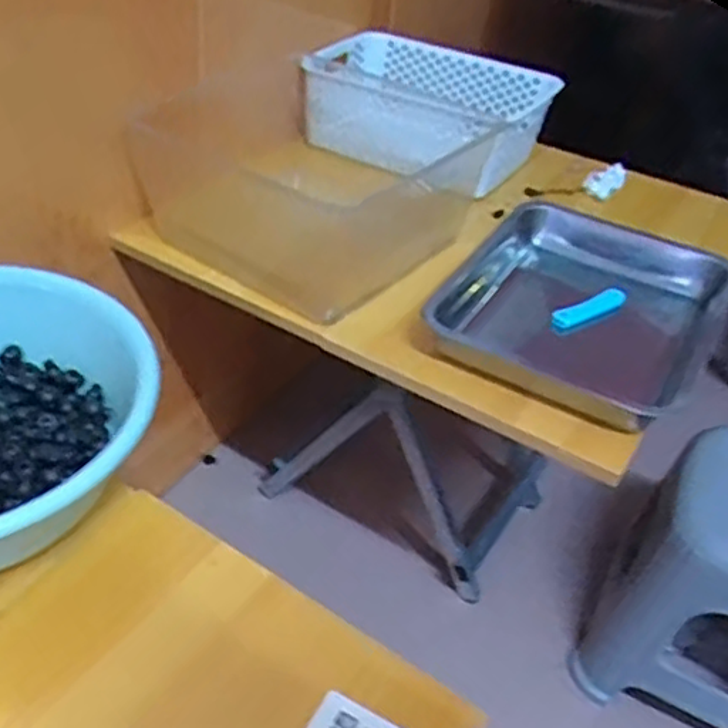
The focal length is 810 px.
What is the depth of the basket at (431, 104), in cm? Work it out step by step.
Opposite edges: (300, 63), (539, 135)
Physical size ≈ 33.9 cm
Apparent size = √((539 - 300)² + (135 - 63)²) = 250 px
Depth = focal length · physical size / apparent size = 810 · 33.9 / 250 = 109.8 cm
